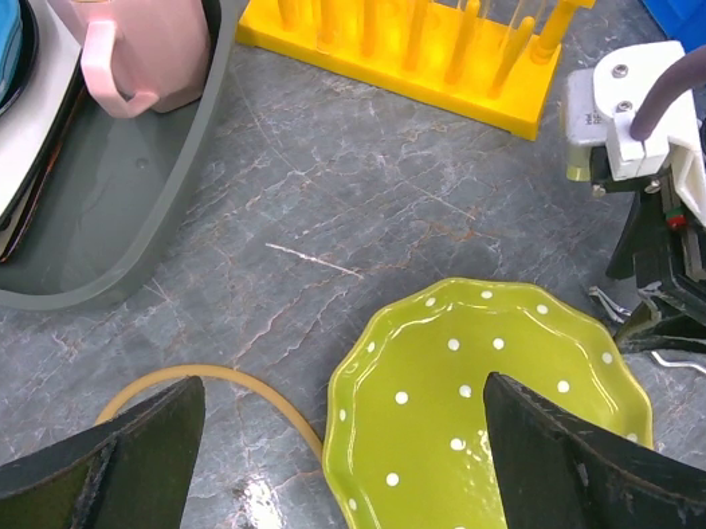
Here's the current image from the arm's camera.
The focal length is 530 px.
### Looking at a transparency of this image from the side where it reads correctly, is the pink mug at (146, 47) to the right or left?
Left.

### On a centred gripper, which side is a bumper pad against the blue divided bin at (695, 23) least needed, right or left?
Left.

### If the pink mug at (146, 47) started tipping sideways toward the thin tan tube at (293, 416), which side of the pink mug at (146, 47), right or left as the camera sees it, would need a brace?
Right.

### A horizontal line sweeps up the photo from the bottom edge. Which of the pink mug at (146, 47) or the thin tan tube at (293, 416) does it touch first?
The thin tan tube.

